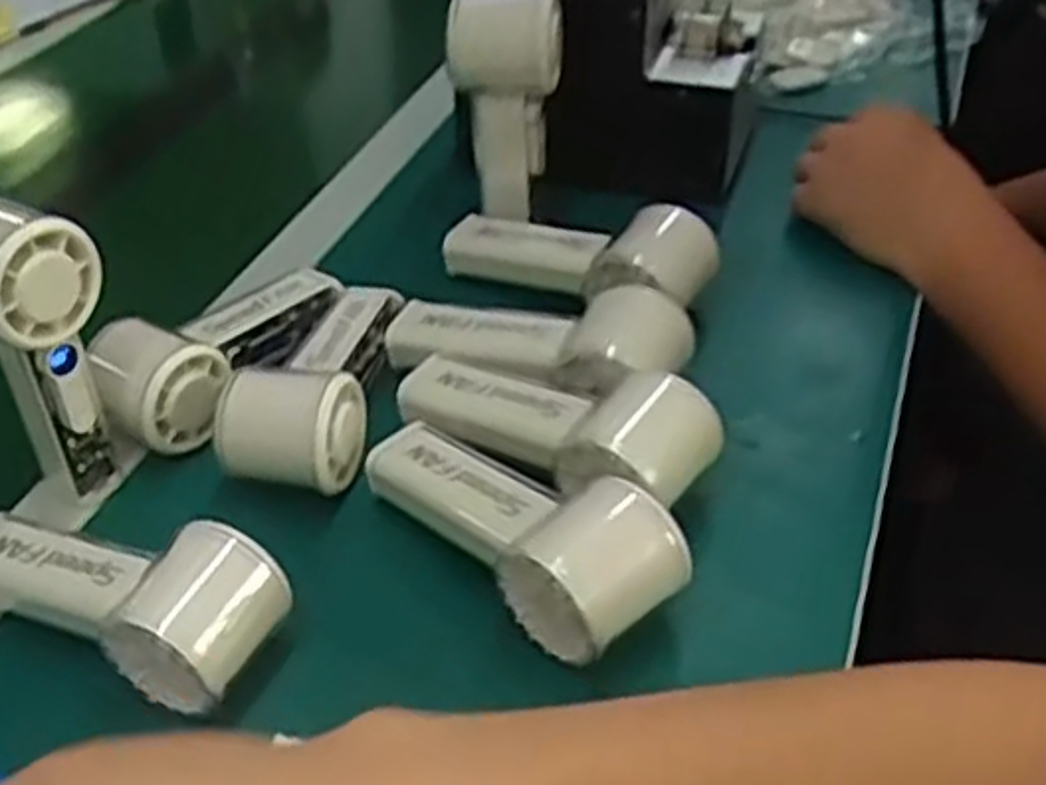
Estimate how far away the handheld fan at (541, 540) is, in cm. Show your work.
Edges: (412, 422), (632, 627)
Physical size ≈ 12.9 cm
Size in the image = √((632 − 412)² + (627 − 422)²) = 301 px
Focal length ≈ 1180 px
Depth = focal length × physical size ÷ size in the image = 1180 × 12.9 ÷ 301 = 50.6 cm
